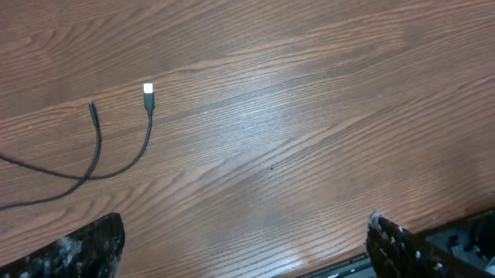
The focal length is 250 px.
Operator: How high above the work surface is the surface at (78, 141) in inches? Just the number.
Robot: 0.0
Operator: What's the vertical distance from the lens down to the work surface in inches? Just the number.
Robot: 15.6
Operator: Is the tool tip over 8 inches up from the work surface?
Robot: Yes.
